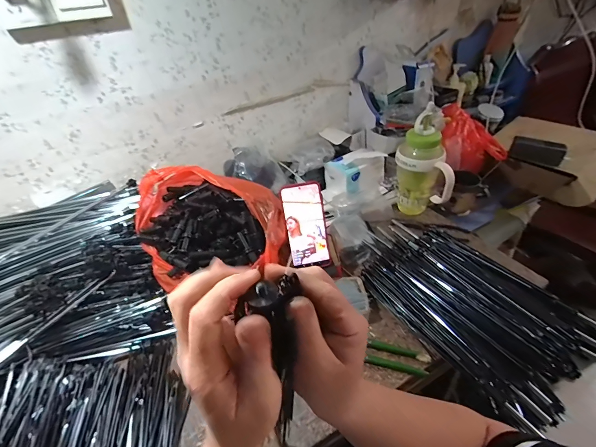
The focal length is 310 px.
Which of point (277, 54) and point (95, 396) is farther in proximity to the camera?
point (277, 54)

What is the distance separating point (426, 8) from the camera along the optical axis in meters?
0.929

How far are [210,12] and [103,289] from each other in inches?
24.10

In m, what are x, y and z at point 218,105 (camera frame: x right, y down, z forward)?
(-0.199, -0.297, 0.784)

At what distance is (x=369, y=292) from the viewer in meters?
0.606

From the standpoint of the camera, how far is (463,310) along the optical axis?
517mm

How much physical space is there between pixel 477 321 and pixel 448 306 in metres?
0.049

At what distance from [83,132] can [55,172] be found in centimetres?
10.9

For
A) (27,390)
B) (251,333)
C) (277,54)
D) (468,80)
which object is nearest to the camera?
(251,333)

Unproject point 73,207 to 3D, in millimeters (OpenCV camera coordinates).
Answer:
(-502, -36, 698)

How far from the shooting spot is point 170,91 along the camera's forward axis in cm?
71.5

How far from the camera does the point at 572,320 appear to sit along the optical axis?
0.521 metres

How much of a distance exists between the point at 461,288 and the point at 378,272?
149 mm

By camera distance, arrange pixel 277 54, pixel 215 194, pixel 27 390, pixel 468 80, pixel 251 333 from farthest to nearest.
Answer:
pixel 468 80
pixel 277 54
pixel 215 194
pixel 27 390
pixel 251 333

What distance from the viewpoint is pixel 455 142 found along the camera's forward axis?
86.3cm

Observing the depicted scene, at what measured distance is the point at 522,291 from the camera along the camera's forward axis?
0.572 m

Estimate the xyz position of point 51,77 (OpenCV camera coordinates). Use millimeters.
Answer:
(-473, -280, 599)

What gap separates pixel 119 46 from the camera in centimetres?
62.6

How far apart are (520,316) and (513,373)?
0.094 m

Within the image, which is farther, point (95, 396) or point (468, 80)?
point (468, 80)

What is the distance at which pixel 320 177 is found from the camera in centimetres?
87.4

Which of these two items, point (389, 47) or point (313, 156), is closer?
point (313, 156)

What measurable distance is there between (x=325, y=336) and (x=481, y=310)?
41.5cm
